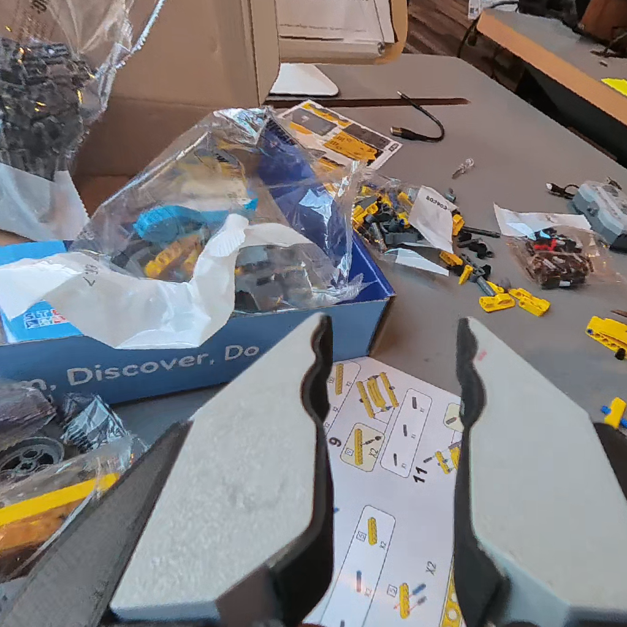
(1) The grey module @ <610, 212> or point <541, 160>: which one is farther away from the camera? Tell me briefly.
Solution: The farther one is point <541, 160>.
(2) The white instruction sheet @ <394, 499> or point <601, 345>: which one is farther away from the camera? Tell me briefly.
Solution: The farther one is point <601, 345>.
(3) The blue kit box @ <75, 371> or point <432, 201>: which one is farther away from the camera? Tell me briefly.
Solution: The farther one is point <432, 201>.
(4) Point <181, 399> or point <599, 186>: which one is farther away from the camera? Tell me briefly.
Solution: The farther one is point <599, 186>.
